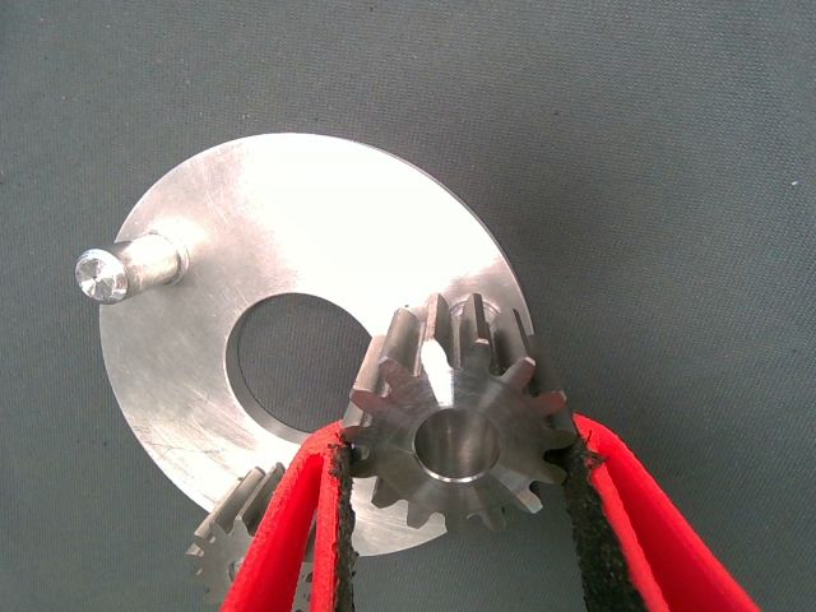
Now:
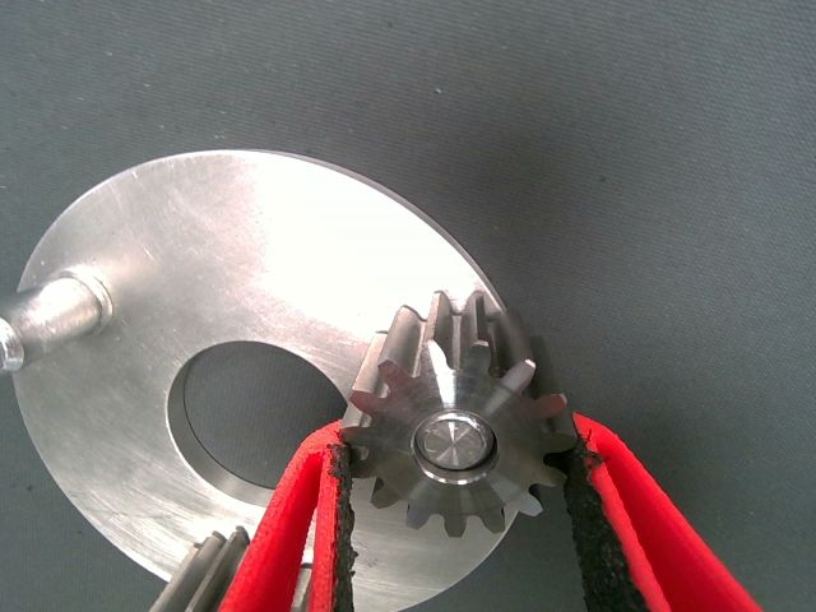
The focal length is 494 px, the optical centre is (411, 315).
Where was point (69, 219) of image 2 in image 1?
[161, 187]
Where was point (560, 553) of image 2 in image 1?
hidden
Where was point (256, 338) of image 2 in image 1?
[306, 291]
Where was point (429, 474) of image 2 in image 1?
moved
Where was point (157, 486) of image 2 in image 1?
[210, 423]
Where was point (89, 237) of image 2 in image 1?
[176, 202]
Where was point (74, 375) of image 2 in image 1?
[151, 320]
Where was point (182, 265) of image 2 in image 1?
[249, 226]
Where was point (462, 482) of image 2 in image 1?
moved
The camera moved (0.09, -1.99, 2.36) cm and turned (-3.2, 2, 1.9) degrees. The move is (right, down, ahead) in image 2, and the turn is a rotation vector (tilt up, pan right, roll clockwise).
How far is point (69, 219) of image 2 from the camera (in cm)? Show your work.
In image 1: (161, 187)
Lens distortion: small
Corrected for the turn = (161, 187) rotated by (3.2, -2, -1.9) degrees = (130, 163)
Parallax in x = 130 - 69 = 61 px
Pixels from centre = 130 - 411 = -281 px
Depth = (focal length × move right - pixels from centre × move ahead) / parallax = (494 × 0.09 - (-281) × 2.36) / 61 = (44.46 - (-663.16)) / 61 = 707.62 / 61 = 11.6 cm
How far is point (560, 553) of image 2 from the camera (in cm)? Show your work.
In image 1: hidden, so can't triangulate
Depth by eye ≈ 14.0 cm
